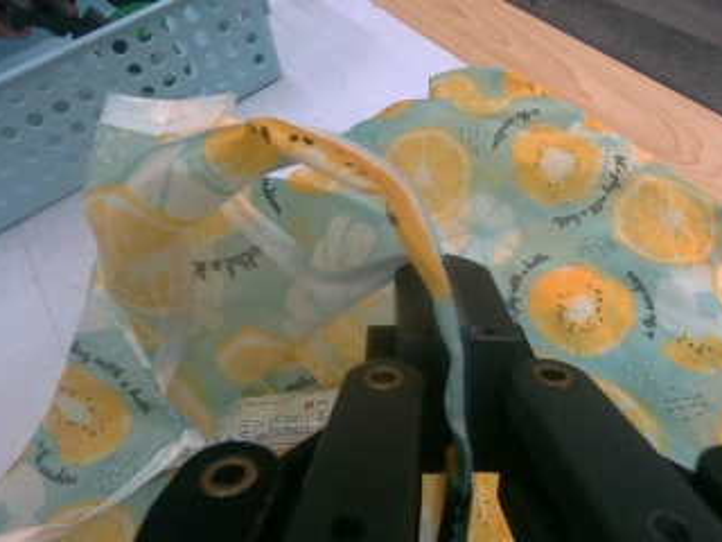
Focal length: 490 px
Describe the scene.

A black gripper is holding the strap or edge of a thin, pale green fabric item printed with orange and yellow fruit slices and black lettering. It lies spread over a white surface with a wood-toned edge. A light blue basket with round holes stands at the upper left.

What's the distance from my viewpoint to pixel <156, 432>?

In camera coordinates, pixel <156, 432> has a depth of 0.198 m.

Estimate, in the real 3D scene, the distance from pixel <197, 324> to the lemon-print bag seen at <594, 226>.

From pixel <197, 324> to the lemon-print bag seen at <594, 226> it is 0.189 m.

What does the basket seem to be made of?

Light blue plastic.

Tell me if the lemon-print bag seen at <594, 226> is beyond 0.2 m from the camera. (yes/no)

yes

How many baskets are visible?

There is one basket.

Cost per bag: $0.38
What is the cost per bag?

$0.38

